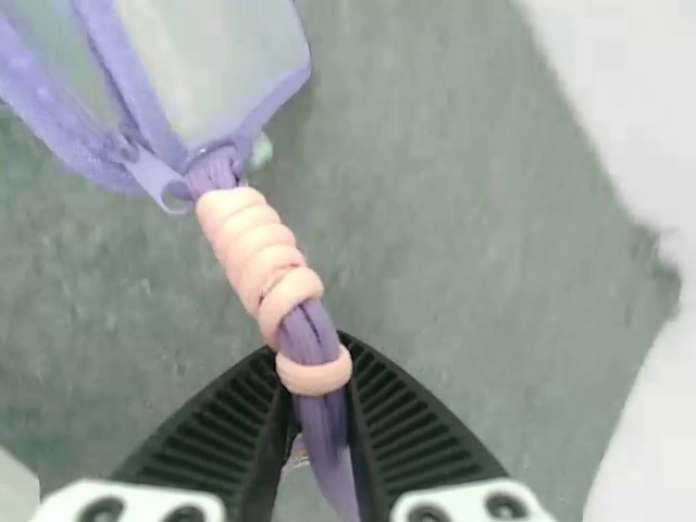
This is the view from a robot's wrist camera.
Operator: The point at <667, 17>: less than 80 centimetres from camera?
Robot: Yes.
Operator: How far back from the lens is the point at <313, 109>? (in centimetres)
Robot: It's roughly 33.7 centimetres from the lens.
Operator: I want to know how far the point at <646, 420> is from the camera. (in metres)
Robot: I'd say 0.549 metres.
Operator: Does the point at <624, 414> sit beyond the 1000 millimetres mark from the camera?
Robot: No.
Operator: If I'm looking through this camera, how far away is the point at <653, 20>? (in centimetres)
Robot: Close to 40.3 centimetres.
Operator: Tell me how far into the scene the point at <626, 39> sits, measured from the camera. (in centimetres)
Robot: Close to 42.7 centimetres.
